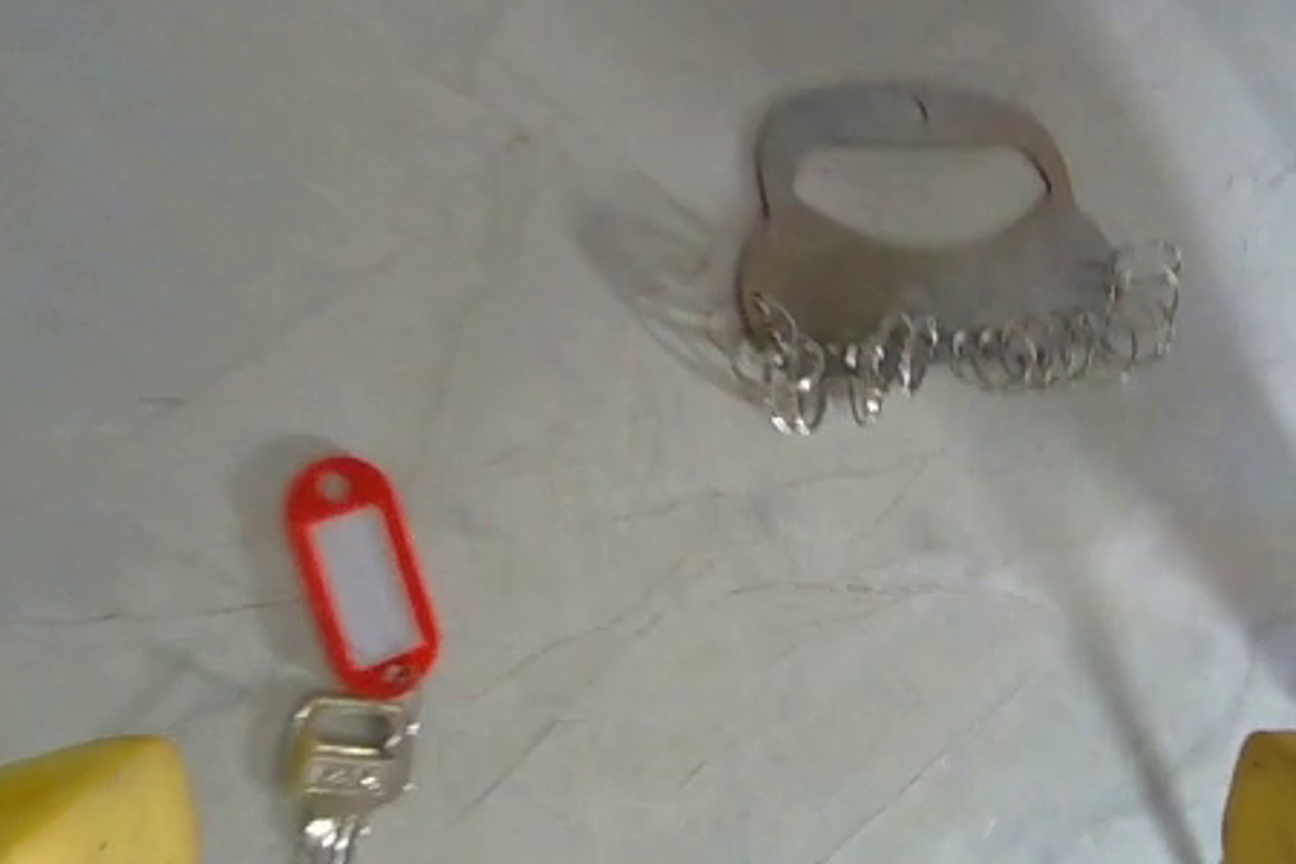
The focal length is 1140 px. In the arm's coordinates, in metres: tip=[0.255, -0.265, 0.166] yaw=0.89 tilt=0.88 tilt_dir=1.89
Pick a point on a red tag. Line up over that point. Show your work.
Red tag: at (361, 574)
Going straight down, the gripper lands at: (275, 724)
Offset right in the image ≈ 0.014 m
Offset up in the image ≈ 0.028 m
Image right, in the arm's axes = (cos(yaw), sin(yaw)) = (cos(0.89), sin(0.89)) = (0.629, 0.777)
Image up, in the arm's axes = (-sin(yaw), cos(yaw)) = (-0.777, 0.629)
Move = offset right × image right + offset up × image up = 0.014 × (0.629, 0.777) + 0.028 × (-0.777, 0.629) = (-0.013, 0.028) m
Target = tip + move = (0.255, -0.265) + (-0.013, 0.028) = (0.242, -0.237) m
Length of the move = √((-0.013)² + 0.028²) = 0.031 m
Lined up before the move (within 0.02 m)? 0.031 ≥ 0.02, so no
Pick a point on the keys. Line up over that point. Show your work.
Keys: at (355, 681)
Going straight down, the gripper lands at: (275, 724)
Offset right in the image ≈ 0.014 m
Offset up in the image ≈ 0.007 m
Image right, in the arm's axes = (cos(yaw), sin(yaw)) = (cos(0.89), sin(0.89)) = (0.629, 0.777)
Image up, in the arm's axes = (-sin(yaw), cos(yaw)) = (-0.777, 0.629)
Move = offset right × image right + offset up × image up = 0.014 × (0.629, 0.777) + 0.007 × (-0.777, 0.629) = (0.003, 0.015) m
Target = tip + move = (0.255, -0.265) + (0.003, 0.015) = (0.258, -0.250) m
Length of the move = √(0.003² + 0.015²) = 0.015 m
Lined up before the move (within 0.02 m)? 0.015 < 0.02, so yes
